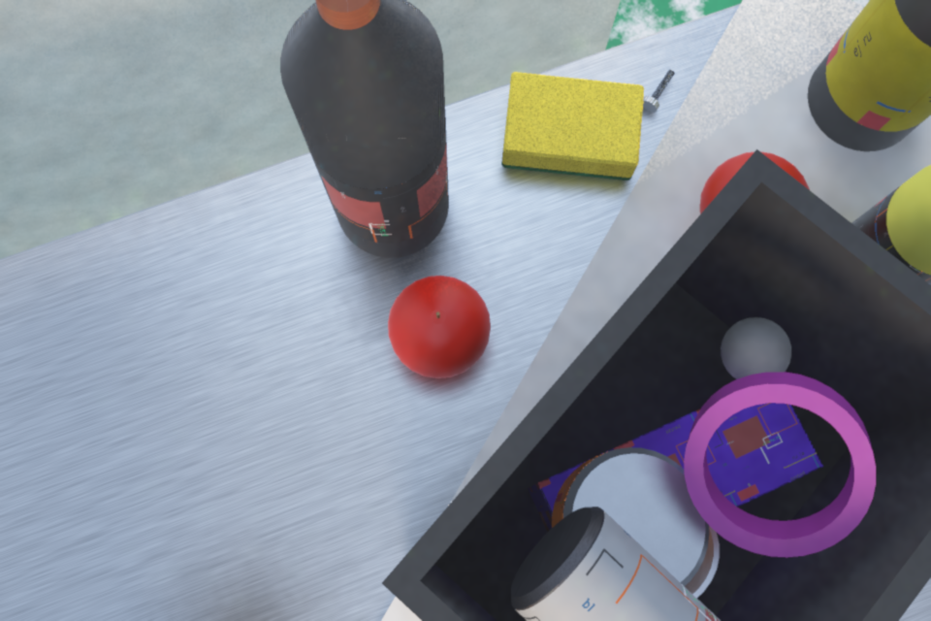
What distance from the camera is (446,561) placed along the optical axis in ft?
2.227

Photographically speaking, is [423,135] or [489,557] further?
[489,557]

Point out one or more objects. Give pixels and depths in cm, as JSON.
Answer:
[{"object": "ball", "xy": [755, 347], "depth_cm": 58.6}]

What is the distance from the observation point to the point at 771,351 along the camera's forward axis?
58.5 cm

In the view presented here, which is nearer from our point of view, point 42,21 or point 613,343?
point 613,343

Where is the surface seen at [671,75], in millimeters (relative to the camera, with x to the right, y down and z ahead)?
(163, -186, 756)

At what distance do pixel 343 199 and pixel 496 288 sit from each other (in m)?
0.159

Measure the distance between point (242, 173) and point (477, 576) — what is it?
0.808m

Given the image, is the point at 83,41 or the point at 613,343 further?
the point at 83,41

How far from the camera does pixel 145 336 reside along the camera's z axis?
719 millimetres

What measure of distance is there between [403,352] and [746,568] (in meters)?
0.287

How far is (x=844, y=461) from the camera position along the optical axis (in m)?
0.681

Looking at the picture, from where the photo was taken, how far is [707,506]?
0.520m

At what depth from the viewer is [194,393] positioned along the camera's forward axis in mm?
709

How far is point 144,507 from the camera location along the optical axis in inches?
27.22

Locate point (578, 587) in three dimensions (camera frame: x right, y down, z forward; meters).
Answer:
(0.053, 0.130, 0.449)

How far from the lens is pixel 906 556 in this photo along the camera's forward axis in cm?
47.4

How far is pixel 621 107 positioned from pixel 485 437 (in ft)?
0.880
